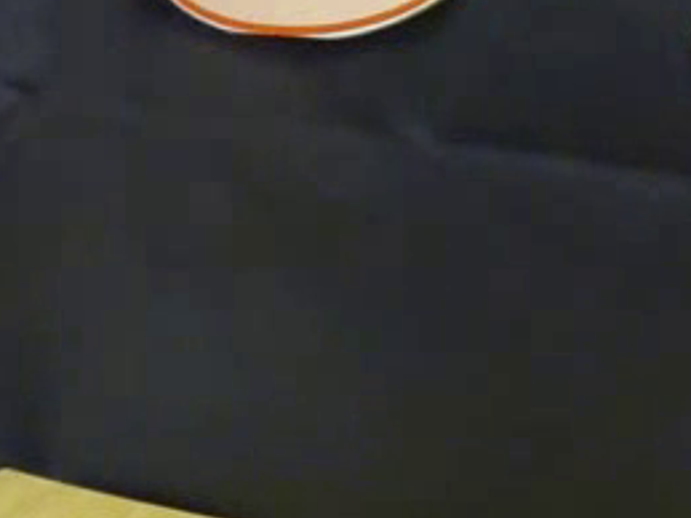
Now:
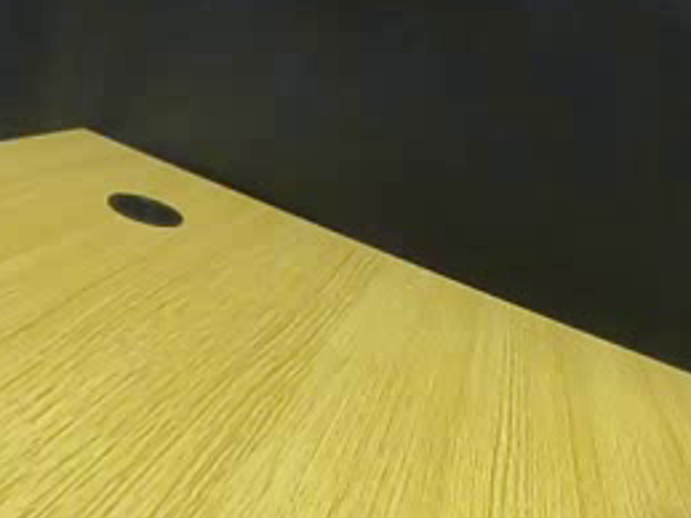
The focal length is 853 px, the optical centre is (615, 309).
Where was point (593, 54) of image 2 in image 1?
[495, 268]
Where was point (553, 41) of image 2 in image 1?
[444, 265]
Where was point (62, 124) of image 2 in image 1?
out of view
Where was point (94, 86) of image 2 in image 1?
out of view
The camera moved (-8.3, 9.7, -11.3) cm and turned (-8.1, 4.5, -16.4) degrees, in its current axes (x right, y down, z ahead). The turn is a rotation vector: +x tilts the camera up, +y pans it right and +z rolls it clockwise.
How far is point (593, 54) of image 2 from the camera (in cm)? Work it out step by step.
Match in image 1: (495, 268)
Lens distortion: too large to triangulate
Depth by eye ≈ 66.2 cm
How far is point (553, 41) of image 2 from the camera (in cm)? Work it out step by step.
Match in image 1: (444, 265)
Lens distortion: too large to triangulate
Depth by eye ≈ 65.8 cm
